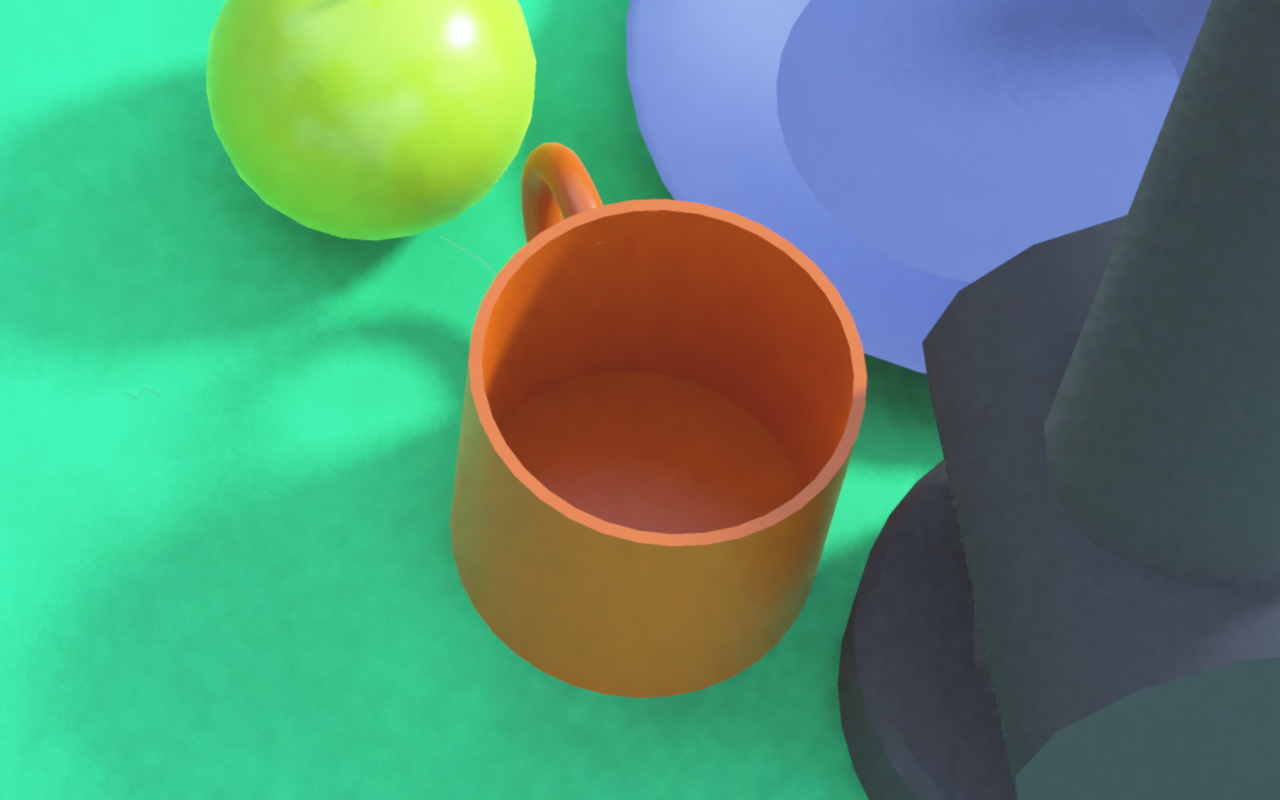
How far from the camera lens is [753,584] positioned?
2.876 ft

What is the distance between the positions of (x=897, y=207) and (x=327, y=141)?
16.0 cm

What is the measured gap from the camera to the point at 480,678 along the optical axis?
0.92 meters

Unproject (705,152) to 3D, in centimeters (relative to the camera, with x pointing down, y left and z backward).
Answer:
(-6.4, -1.7, -97.6)

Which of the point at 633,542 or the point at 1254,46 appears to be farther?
the point at 633,542

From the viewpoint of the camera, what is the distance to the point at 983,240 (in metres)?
0.99

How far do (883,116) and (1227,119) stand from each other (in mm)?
328

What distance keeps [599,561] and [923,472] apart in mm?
127

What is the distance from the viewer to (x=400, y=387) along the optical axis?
37.48 inches

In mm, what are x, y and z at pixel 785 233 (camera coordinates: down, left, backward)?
(-43, -37, -972)

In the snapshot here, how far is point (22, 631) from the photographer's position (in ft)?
2.98

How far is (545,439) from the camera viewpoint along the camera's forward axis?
37.17 inches

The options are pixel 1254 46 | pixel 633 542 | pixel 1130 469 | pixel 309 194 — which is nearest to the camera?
pixel 1254 46

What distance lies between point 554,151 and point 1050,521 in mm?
171

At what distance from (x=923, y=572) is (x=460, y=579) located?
11.4 centimetres

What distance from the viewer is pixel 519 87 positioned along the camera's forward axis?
0.94m

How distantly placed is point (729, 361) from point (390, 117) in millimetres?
104

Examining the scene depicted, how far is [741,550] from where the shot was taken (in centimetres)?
85.6

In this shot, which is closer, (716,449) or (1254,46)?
(1254,46)

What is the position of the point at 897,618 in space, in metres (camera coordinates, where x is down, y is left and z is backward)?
(0.051, -0.061, -0.894)

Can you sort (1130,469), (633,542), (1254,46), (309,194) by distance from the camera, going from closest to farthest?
(1254,46) → (1130,469) → (633,542) → (309,194)

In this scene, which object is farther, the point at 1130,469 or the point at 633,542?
the point at 633,542

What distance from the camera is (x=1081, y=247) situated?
0.83m
